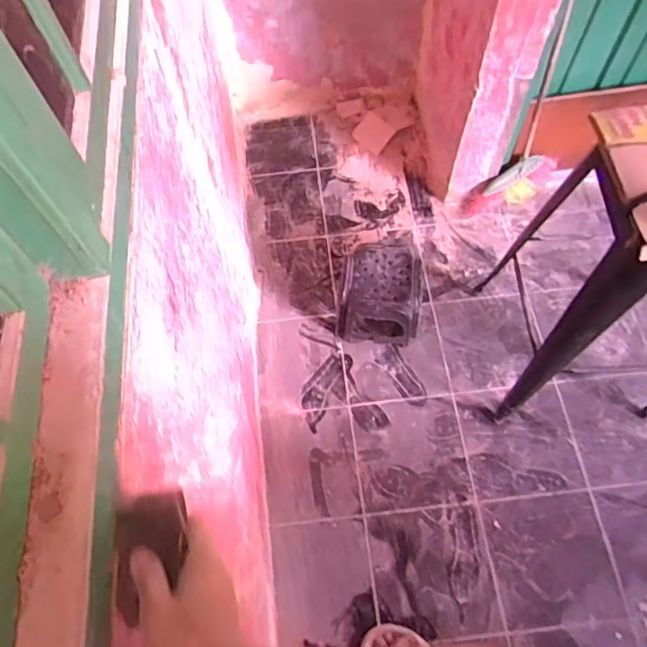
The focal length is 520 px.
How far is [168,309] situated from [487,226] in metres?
1.341

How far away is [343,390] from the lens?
155.1 cm

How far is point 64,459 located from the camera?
435mm

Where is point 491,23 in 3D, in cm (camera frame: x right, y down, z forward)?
(40.7, -72.6, 126.9)

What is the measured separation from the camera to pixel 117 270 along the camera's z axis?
54.8 cm

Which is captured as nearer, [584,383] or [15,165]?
[15,165]

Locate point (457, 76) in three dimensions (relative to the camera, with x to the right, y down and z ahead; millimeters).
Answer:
(380, -701, 1488)

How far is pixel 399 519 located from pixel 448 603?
223 mm

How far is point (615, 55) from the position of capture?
4.923ft

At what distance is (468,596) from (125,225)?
122.2cm

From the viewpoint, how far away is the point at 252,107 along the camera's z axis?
1996mm

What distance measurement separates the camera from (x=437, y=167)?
1.766 m

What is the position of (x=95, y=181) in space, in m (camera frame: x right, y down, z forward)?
(-0.234, -0.146, 0.540)

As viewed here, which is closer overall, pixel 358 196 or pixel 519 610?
pixel 519 610

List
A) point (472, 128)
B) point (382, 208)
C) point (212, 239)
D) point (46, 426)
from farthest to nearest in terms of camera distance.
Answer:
1. point (382, 208)
2. point (472, 128)
3. point (212, 239)
4. point (46, 426)

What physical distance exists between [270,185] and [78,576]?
161.3 cm

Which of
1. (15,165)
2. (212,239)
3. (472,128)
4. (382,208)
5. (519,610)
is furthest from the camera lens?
(382,208)

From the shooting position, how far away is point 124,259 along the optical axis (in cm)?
57.4

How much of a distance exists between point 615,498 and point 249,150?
5.467 ft

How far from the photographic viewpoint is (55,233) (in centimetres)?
44.7

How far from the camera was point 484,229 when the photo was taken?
177.5 cm

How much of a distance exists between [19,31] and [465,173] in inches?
56.27

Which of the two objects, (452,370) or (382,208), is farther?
(382,208)
